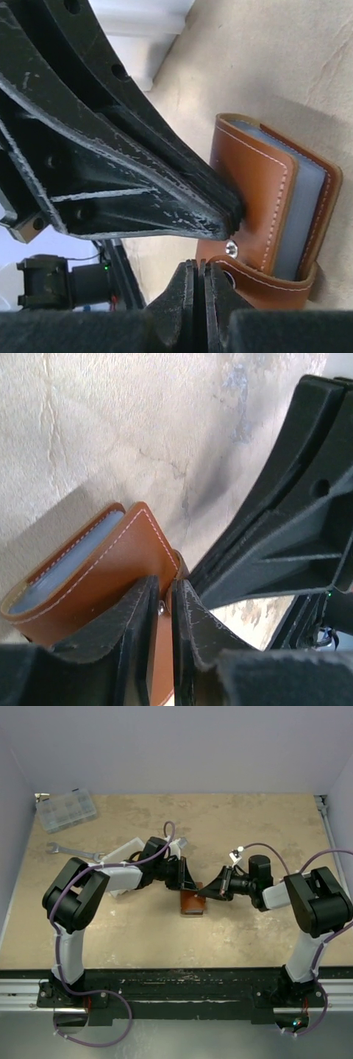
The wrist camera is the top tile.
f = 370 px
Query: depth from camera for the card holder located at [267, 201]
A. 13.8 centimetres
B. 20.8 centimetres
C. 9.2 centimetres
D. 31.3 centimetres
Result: A
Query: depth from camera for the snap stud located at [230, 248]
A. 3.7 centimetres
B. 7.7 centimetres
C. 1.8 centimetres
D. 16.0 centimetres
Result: D
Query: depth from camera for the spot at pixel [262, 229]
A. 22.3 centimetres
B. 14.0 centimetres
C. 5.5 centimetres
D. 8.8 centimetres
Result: B
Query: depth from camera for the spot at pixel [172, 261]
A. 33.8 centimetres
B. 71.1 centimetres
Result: A
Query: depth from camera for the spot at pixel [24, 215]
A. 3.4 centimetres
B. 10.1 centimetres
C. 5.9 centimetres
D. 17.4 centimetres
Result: D
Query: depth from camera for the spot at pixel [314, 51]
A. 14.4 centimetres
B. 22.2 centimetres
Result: A
